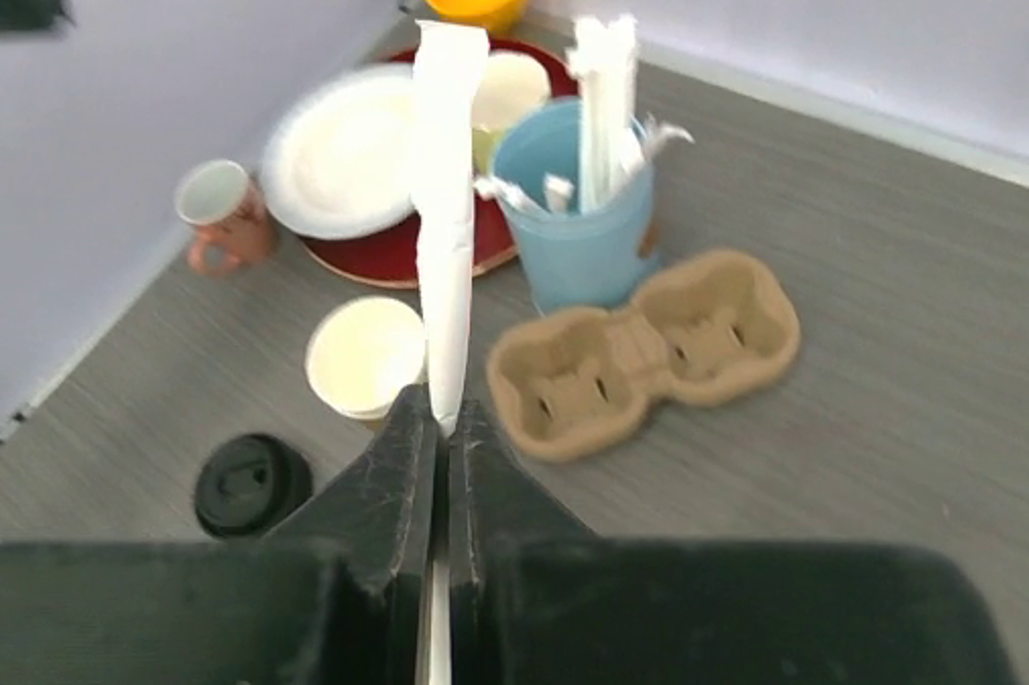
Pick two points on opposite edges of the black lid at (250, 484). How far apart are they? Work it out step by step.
Real size ≈ 8.8 cm
Opposite edges: (196, 484), (310, 484)
Size in the image = 310 - 196 = 114 px
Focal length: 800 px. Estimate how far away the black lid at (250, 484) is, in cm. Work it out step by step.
Depth = focal length * real size / size in the image = 800 * 8.8 / 114 = 61.8 cm
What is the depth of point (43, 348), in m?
0.815
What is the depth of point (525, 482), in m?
0.100
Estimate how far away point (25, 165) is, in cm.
71.4
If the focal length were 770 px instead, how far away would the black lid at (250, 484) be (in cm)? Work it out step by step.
Depth = focal length * real size / size in the image = 770 * 8.8 / 114 = 59.4 cm
